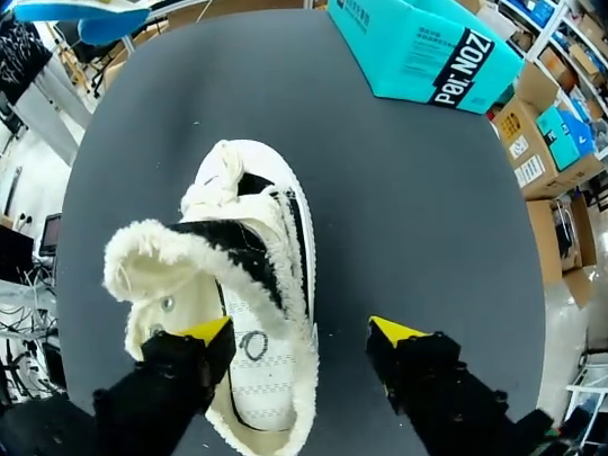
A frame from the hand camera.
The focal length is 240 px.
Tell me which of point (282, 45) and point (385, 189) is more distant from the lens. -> point (282, 45)
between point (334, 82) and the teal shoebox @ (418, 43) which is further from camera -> point (334, 82)
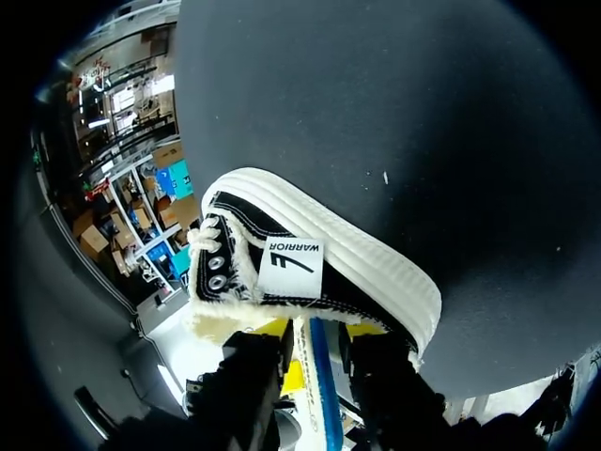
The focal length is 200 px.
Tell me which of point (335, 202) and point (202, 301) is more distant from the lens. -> point (335, 202)
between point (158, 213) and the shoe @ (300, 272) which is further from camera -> point (158, 213)
